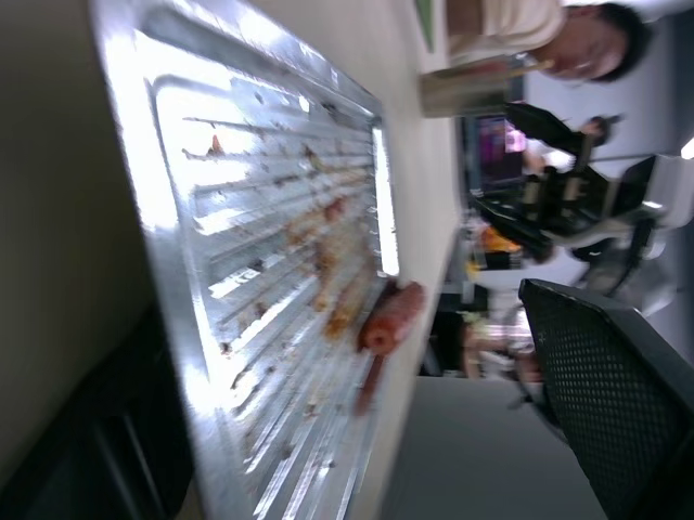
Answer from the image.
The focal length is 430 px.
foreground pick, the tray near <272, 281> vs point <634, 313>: Point <634, 313>
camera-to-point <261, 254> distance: 11 centimeters
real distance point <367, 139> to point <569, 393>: 17 centimeters
